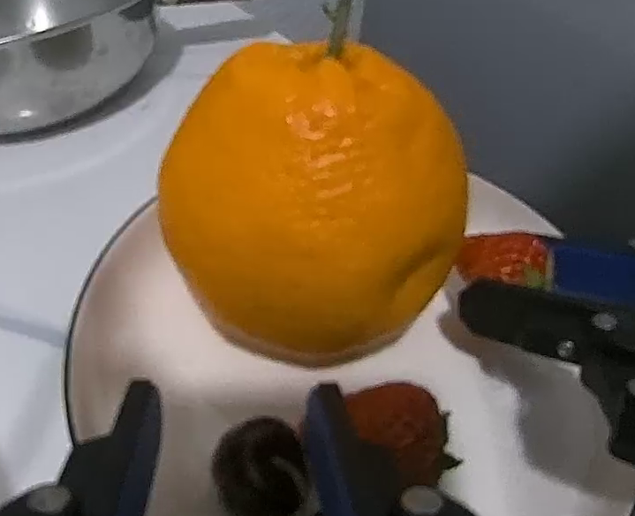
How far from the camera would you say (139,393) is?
0.11 m

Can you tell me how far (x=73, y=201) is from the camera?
22.3 cm

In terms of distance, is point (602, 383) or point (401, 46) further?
point (401, 46)

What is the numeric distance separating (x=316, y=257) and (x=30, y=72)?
183mm

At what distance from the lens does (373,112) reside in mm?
125

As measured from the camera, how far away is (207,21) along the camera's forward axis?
1.185 feet

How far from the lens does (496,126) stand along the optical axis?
43.3cm

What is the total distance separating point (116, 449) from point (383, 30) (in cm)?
47.7

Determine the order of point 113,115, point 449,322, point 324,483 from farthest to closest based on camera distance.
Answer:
point 113,115 > point 449,322 > point 324,483

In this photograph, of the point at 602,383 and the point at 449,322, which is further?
the point at 449,322

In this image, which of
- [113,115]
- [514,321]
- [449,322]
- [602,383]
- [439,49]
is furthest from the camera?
[439,49]

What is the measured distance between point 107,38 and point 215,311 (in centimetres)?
16.6

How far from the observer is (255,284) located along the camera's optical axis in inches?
5.12

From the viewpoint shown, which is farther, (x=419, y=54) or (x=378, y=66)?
(x=419, y=54)

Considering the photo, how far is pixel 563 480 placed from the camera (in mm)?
153

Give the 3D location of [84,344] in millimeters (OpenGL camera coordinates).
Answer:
(-65, -24, -141)

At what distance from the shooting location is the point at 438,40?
0.44 meters

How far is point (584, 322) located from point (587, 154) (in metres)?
0.29

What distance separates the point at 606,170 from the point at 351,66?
0.32 metres

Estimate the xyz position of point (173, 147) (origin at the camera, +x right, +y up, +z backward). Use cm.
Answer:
(-3.8, 3.0, -13.9)

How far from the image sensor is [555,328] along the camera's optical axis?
0.14m

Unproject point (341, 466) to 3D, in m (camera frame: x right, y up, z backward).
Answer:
(0.005, -0.036, -0.090)

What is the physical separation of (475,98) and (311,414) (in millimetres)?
392
